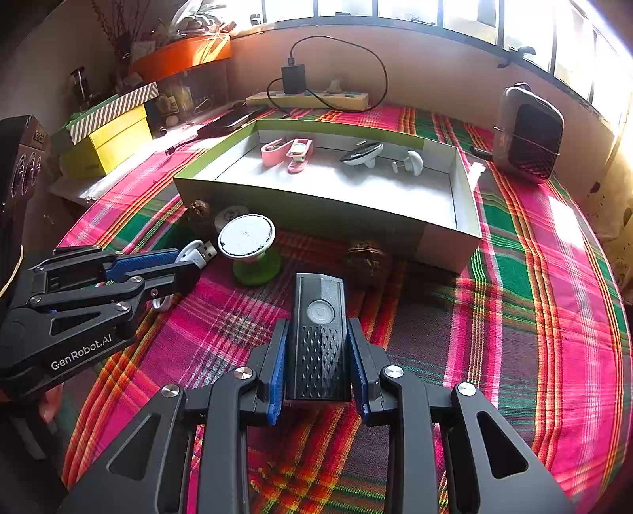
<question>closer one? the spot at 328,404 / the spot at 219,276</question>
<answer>The spot at 328,404.</answer>
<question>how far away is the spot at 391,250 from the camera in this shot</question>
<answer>15.4 centimeters.</answer>
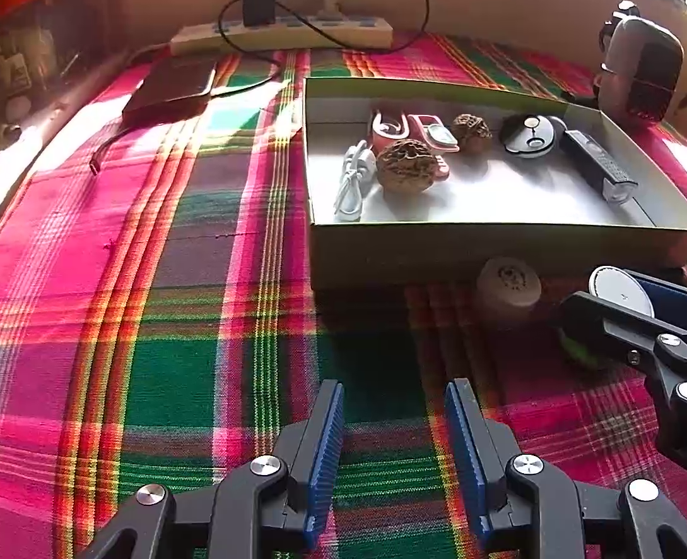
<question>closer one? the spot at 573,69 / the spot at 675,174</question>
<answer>The spot at 675,174.</answer>
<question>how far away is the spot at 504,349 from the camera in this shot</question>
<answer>14.6 centimeters.</answer>
